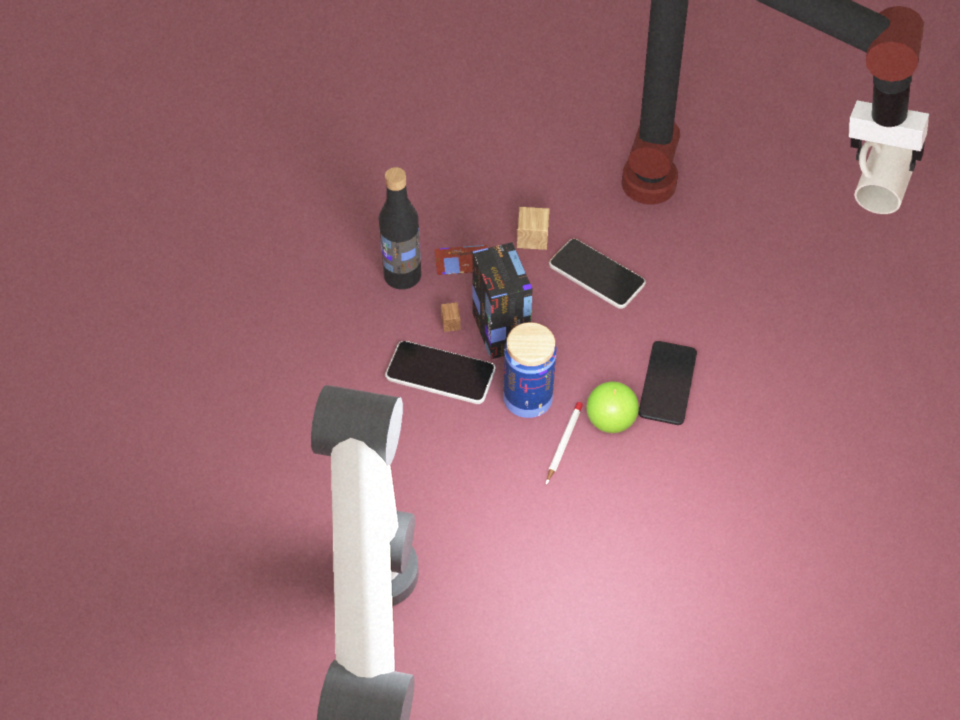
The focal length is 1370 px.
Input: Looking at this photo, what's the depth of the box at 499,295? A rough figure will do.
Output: Approximately 196cm.
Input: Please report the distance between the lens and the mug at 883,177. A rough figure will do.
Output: Approximately 208cm.
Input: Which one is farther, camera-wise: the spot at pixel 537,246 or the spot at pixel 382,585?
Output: The spot at pixel 537,246.
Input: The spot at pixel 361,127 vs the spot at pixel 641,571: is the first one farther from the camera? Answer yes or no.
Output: Yes.
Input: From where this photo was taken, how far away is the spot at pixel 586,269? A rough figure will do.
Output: Approximately 217cm.
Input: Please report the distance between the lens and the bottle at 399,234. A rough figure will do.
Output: Approximately 205cm.
